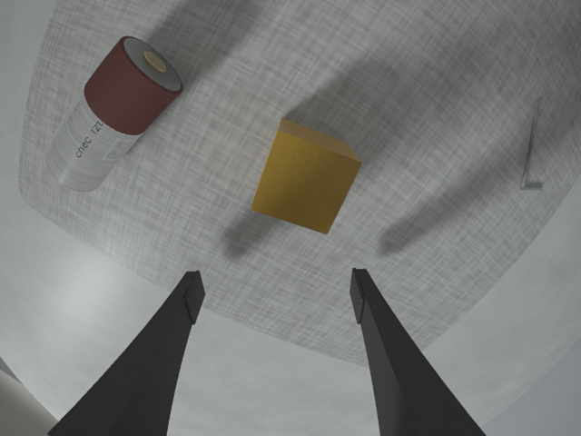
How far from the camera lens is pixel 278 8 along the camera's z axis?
0.300 ft

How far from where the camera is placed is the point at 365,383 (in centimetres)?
21.1

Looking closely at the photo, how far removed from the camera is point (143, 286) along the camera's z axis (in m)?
0.159

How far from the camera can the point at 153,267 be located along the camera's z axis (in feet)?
0.495

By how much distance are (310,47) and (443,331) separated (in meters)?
0.201

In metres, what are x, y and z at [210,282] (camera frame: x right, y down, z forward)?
(-0.046, 0.037, 0.155)

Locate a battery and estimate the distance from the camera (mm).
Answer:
[111,113], 80 mm

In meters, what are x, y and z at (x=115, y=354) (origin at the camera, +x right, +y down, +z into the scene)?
(-0.157, 0.123, 0.202)

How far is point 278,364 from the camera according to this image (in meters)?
0.194

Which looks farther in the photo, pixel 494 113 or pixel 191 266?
pixel 191 266

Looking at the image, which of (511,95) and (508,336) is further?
(508,336)

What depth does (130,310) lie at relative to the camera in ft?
0.560

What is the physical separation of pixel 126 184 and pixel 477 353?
11.79 inches

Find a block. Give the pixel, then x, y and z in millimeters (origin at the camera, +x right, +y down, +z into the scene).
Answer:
(305, 177), at (5, -13, 94)

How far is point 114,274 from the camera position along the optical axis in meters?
0.156

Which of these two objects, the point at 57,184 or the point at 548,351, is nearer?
the point at 57,184

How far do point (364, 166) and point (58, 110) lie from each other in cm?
15.8

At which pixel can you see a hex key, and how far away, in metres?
[530,152], 0.113 metres

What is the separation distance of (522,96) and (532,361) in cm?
32.3

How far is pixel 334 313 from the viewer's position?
6.53 inches
